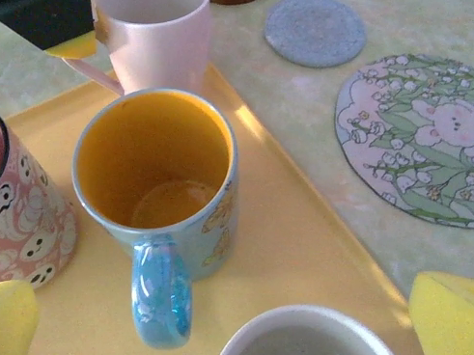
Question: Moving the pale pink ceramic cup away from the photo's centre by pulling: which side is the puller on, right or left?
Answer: Left

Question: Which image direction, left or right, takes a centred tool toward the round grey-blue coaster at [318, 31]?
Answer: Right

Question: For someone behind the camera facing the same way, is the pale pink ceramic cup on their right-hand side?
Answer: No

